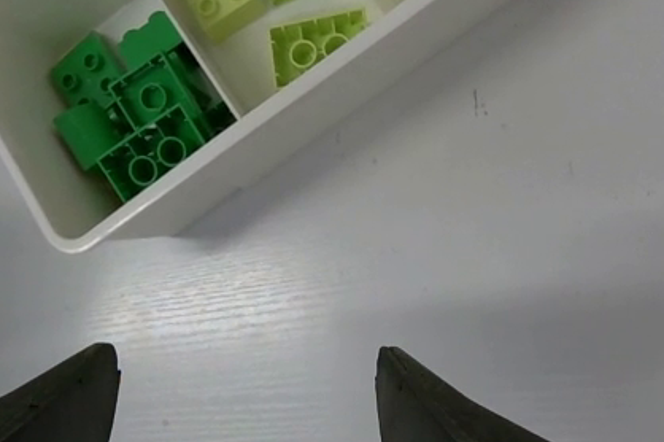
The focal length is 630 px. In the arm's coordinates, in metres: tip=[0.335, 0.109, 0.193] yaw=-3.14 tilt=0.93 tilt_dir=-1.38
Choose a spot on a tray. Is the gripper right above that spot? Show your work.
Tray: pixel (382, 54)
Spot straight below the gripper: (344, 329)
Gap right in the image ≈ 0.025 m
Gap up in the image ≈ 0.114 m
Image right, in the arm's axes = (cos(yaw), sin(yaw)) = (cos(-3.14), sin(-3.14)) = (-1.000, -0.002)
Image up, in the arm's axes = (-sin(yaw), cos(yaw)) = (0.002, -1.000)
Move = gap right × image right + gap up × image up = 0.025 × (-1.000, -0.002) + 0.114 × (0.002, -1.000) = (-0.025, -0.114) m
New position = tip + move = (0.335, 0.109) + (-0.025, -0.114) = (0.310, -0.005) m
Distance to move = √((-0.025)² + (-0.114)²) = 0.117 m
Lined up (within 0.02 m)? 0.117 ≥ 0.02, so no
